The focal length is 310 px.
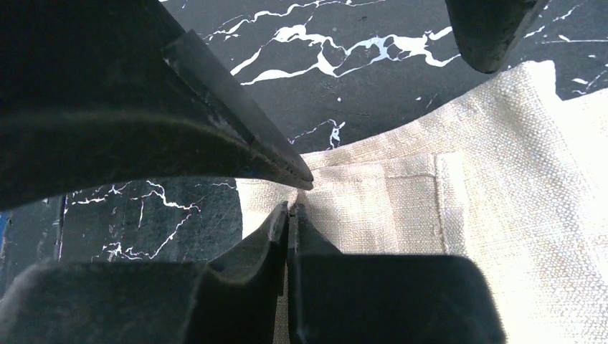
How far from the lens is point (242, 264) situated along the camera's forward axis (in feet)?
0.252

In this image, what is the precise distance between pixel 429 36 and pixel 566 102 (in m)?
0.067

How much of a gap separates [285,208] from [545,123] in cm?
11.0

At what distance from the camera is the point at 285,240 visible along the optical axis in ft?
0.347

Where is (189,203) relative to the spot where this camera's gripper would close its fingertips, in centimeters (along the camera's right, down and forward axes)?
(-6.0, -0.1, 3.4)

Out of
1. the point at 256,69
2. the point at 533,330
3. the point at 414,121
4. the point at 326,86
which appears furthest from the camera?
the point at 256,69

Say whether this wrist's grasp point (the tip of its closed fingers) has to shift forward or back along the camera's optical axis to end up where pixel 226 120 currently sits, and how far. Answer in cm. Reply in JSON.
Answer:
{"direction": "back", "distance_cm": 9.1}

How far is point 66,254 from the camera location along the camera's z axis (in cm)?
21.0

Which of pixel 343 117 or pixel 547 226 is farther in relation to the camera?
pixel 343 117

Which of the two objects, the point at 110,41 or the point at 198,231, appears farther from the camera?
the point at 198,231

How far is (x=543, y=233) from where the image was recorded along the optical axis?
0.379 feet

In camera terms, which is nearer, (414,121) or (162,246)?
(414,121)

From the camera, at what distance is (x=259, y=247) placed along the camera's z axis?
0.297 feet

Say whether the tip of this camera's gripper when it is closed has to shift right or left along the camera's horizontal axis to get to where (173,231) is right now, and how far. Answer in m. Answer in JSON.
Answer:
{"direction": "left", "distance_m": 0.070}

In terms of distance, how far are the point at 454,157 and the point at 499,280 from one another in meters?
0.052

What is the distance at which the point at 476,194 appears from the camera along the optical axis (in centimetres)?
12.8

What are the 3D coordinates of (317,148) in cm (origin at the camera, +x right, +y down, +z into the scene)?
(0.7, -1.4, 16.2)

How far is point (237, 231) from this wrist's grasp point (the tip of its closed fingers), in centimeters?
3.5

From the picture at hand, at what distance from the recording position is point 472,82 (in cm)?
14.2

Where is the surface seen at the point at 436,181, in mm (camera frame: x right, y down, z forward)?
(57, 3, 133)

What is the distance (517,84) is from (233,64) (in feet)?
0.507

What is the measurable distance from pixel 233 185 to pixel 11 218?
208 mm

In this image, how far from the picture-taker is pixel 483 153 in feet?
0.428

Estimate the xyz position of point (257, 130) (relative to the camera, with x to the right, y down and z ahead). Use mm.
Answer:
(-11, -10, 72)

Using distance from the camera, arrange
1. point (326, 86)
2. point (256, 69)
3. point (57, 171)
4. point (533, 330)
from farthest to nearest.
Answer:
point (256, 69) > point (326, 86) > point (533, 330) > point (57, 171)

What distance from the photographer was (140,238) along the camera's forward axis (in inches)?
7.48

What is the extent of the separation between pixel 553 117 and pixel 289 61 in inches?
5.16
